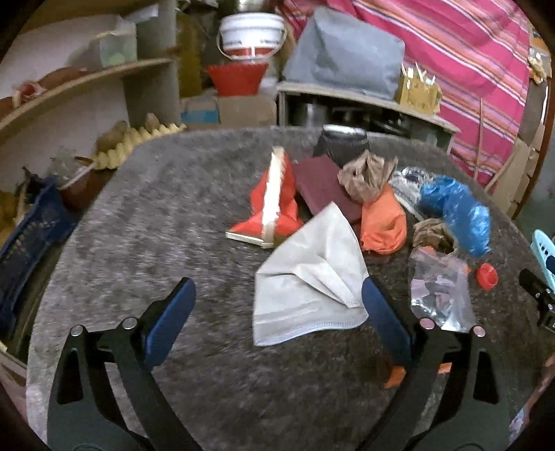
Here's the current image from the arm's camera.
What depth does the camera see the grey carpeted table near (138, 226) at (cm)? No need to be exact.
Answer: 20 centimetres
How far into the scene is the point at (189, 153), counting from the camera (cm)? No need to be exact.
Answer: 32 centimetres
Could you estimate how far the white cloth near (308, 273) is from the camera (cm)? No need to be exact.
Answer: 14 centimetres
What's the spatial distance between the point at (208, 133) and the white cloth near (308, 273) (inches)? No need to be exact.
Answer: 14 inches
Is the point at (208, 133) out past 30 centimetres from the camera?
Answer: yes
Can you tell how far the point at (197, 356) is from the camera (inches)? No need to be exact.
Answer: 5 inches
